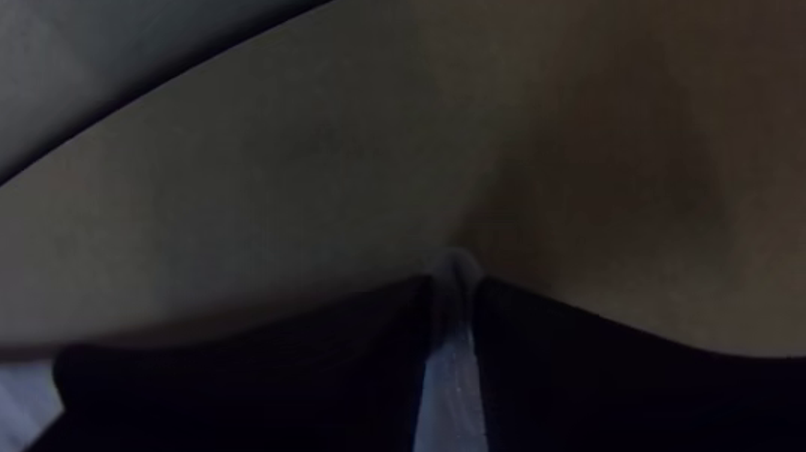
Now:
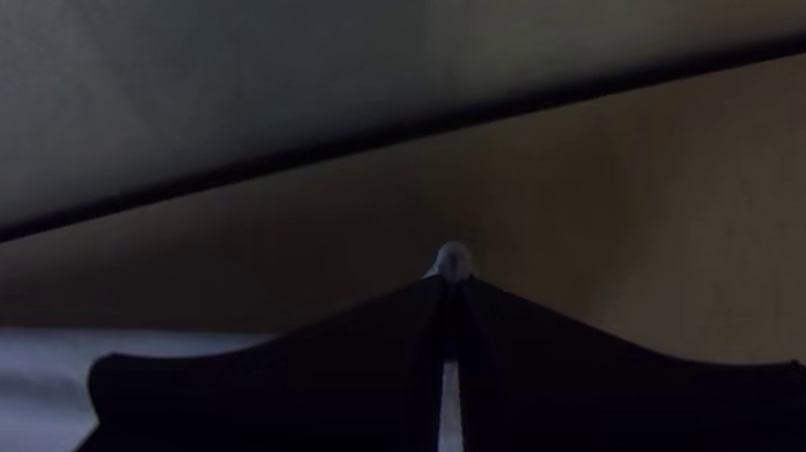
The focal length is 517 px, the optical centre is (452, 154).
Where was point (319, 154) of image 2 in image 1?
[163, 76]
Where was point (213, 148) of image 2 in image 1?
[62, 94]
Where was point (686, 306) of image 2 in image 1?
[629, 210]
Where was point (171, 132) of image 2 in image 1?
[14, 85]
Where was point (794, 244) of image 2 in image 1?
[781, 111]
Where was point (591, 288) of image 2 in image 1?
[484, 195]
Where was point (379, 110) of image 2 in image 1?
[214, 8]
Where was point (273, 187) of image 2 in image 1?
[116, 124]
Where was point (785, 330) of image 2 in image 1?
[782, 235]
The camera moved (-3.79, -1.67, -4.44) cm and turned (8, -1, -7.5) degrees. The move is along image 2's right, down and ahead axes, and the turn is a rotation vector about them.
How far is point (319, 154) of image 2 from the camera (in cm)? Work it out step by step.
Same point in image 1: (163, 76)
Lens distortion: too large to triangulate
Depth ≈ 19.9 cm
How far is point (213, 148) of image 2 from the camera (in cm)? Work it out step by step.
Same point in image 1: (62, 94)
Lens distortion: too large to triangulate
Depth ≈ 19.7 cm
